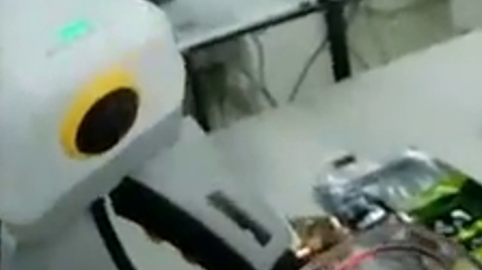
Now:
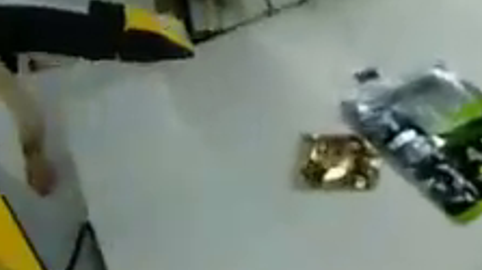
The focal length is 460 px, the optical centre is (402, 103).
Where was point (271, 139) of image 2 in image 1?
hidden
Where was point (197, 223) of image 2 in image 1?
out of view
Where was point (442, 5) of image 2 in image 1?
[425, 90]
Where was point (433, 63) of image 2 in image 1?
[407, 145]
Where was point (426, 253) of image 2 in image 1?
out of view
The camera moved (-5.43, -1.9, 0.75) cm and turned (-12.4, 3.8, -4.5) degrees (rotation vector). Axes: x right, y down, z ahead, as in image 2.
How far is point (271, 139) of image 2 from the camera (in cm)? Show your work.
In image 1: hidden, so can't triangulate
Depth ≈ 37.2 cm
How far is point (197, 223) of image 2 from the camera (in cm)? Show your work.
In image 1: out of view, so can't triangulate
Depth ≈ 29.9 cm
